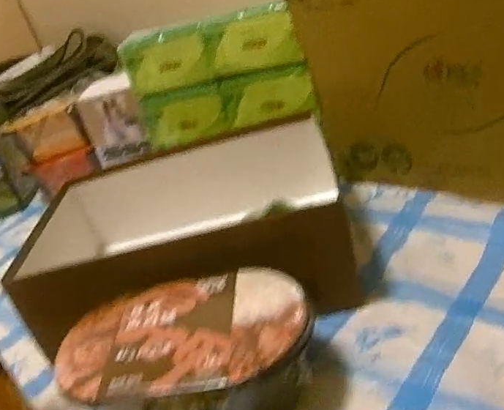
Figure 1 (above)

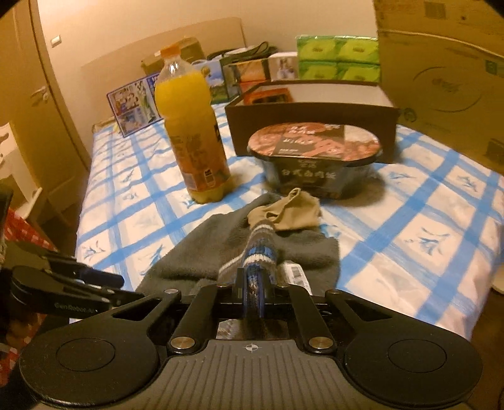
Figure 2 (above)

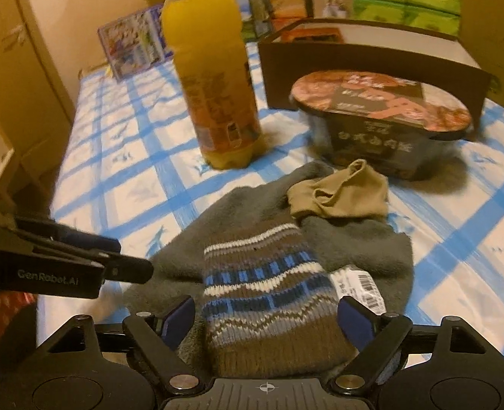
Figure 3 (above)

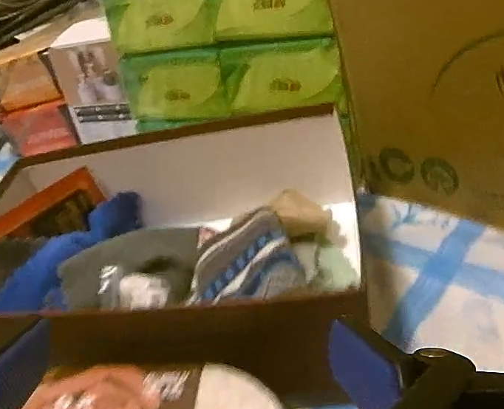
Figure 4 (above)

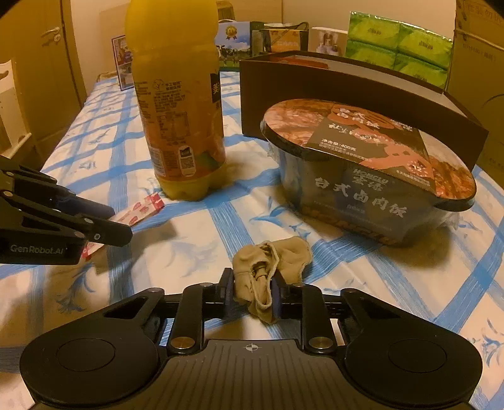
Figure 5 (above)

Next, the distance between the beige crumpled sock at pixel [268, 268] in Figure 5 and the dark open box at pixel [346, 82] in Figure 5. 22.6 centimeters
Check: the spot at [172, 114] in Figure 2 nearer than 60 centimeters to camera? Yes
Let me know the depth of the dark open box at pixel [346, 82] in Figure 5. 22.1 centimeters
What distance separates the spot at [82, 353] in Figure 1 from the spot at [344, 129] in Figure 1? 42.8 centimeters
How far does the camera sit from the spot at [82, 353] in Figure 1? 41.5 centimeters
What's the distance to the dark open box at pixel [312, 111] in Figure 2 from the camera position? 38.6 centimeters
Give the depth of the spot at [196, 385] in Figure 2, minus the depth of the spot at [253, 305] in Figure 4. -27.2 centimeters
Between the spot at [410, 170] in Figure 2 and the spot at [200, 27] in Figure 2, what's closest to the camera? The spot at [410, 170] in Figure 2
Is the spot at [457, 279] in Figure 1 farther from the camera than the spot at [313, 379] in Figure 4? Yes
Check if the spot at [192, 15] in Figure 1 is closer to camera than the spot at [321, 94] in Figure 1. No
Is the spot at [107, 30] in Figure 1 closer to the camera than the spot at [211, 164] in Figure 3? No
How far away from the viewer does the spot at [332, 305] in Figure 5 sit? 8.5 centimeters
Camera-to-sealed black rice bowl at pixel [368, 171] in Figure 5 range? 14.2 centimeters
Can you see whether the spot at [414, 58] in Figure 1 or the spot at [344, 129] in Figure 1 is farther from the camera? The spot at [344, 129] in Figure 1
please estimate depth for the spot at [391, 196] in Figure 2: 33.5 centimeters
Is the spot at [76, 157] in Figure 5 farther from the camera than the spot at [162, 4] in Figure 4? No
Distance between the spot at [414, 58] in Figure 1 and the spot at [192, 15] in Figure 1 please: 103.5 centimeters
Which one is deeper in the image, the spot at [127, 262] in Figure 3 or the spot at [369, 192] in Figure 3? The spot at [369, 192] in Figure 3
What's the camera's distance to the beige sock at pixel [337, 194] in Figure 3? 25.4 centimeters
